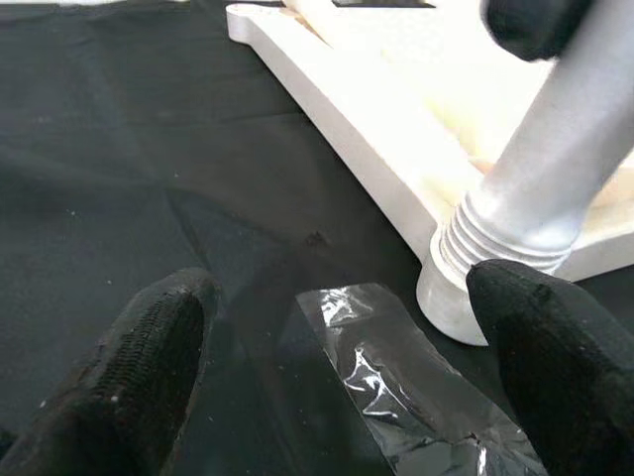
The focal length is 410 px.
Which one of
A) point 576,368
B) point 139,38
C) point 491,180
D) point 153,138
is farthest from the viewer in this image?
point 139,38

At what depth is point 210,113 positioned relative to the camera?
32.0cm

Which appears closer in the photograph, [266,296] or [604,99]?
[604,99]

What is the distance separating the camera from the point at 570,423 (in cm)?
6.5

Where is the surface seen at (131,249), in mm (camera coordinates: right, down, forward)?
(-96, 5, 206)

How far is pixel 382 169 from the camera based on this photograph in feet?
0.801

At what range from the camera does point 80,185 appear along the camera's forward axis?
0.781 ft

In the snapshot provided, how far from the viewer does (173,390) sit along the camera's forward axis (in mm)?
73

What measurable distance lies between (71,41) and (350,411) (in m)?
0.439

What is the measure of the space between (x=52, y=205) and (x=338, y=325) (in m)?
0.171

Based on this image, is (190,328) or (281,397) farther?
(281,397)

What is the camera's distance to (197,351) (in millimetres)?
84

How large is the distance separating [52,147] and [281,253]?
0.577 feet

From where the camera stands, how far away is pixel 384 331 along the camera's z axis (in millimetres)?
186

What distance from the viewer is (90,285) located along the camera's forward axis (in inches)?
7.35

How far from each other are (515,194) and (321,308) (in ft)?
0.323

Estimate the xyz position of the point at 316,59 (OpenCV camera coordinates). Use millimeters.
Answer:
(-3, -156, 351)

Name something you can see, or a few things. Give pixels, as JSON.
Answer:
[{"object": "crinkly clear plastic bag", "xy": [406, 397]}]
